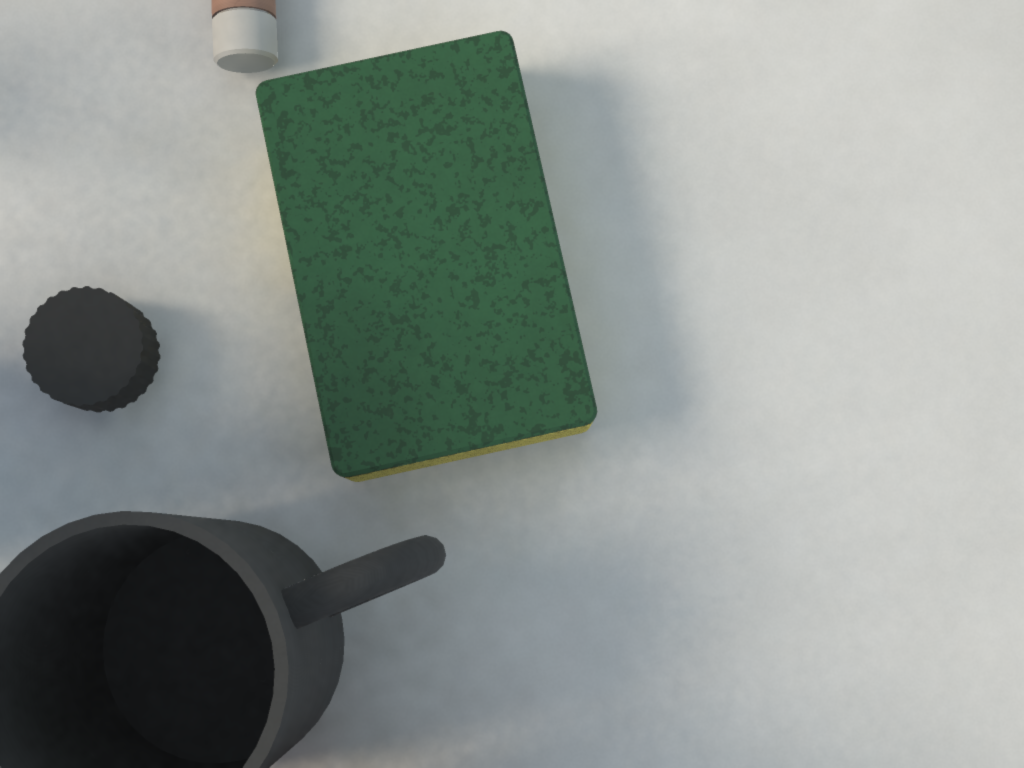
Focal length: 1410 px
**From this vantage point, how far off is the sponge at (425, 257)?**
15.1 inches

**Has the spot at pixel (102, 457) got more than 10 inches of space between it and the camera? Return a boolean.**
true

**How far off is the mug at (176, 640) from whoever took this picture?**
15.8 inches

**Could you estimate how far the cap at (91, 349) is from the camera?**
15.6 inches

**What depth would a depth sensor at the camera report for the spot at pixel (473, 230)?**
15.1 inches

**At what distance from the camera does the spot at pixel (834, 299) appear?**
16.3 inches

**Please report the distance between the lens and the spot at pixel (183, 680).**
15.7 inches

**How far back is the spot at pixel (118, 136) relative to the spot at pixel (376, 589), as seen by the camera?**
3.9 inches

